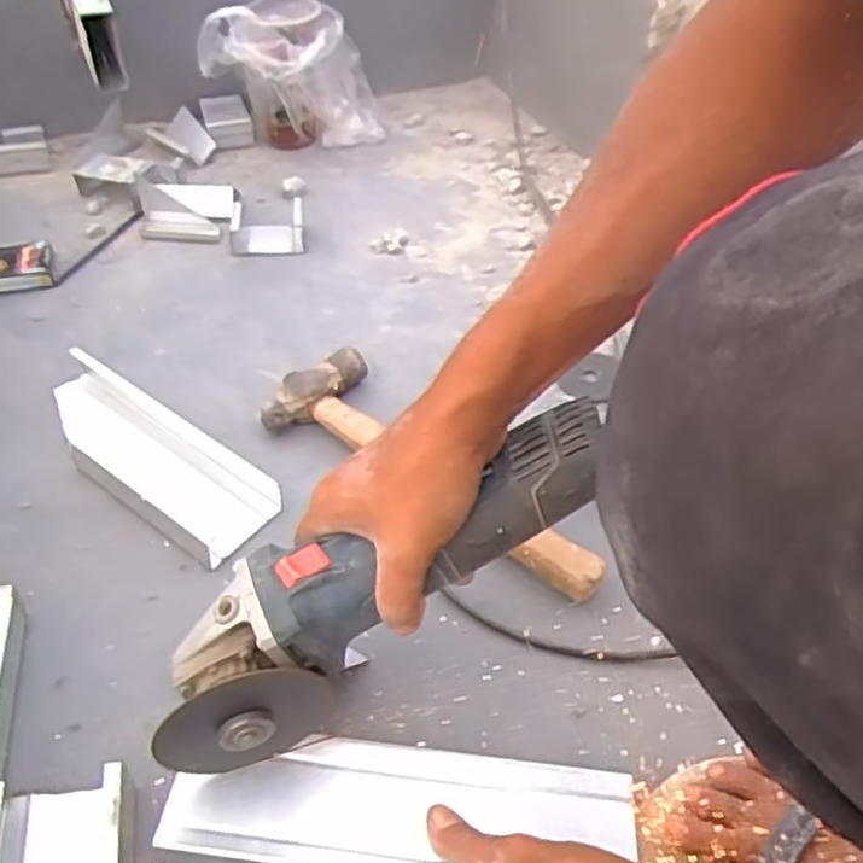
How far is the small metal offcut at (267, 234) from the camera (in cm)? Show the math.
Endpoints: (230, 235), (304, 235)
Physical size ≈ 7.9 cm
Size in pixels = 304 - 230 = 74 px
Focal length ≈ 810 px
Distance from the camera = focal length × physical size / size in pixels = 810 × 7.9 / 74 = 86.5 cm
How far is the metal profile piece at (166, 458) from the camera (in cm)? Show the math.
Endpoints: (53, 390), (260, 530)
Physical size ≈ 19.9 cm
Size in pixels = √((260 - 53)² + (530 - 390)²) = 250 px
Distance from the camera = focal length × physical size / size in pixels = 810 × 19.9 / 250 = 64.5 cm
